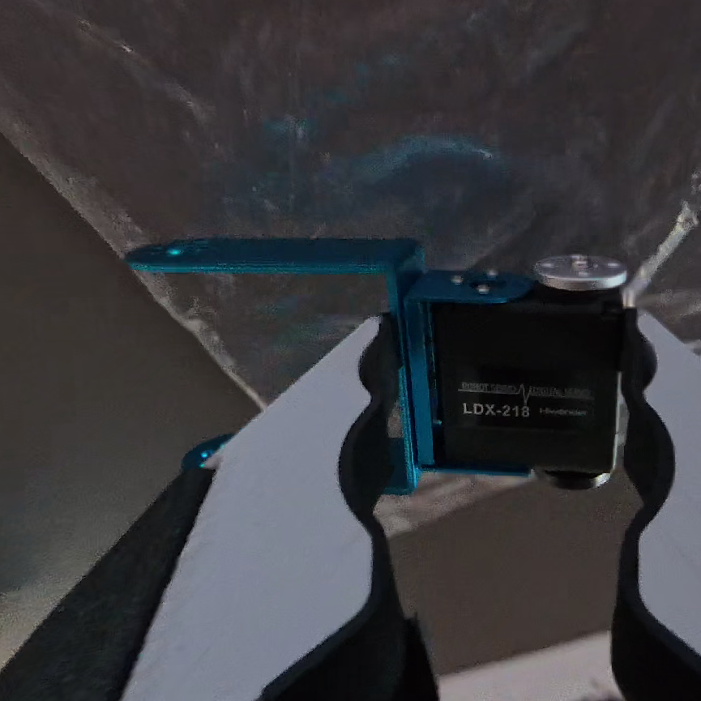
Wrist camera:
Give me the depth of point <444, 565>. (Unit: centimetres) About 24.1 centimetres.
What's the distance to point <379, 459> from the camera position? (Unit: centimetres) 10.5 centimetres or so.
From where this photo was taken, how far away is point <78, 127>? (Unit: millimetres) Looks like 179 millimetres.
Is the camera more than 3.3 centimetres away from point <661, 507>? Yes
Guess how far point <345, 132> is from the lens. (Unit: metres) Estimated at 0.163 metres.
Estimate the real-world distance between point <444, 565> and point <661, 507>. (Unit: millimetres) That's roughly 176 millimetres.
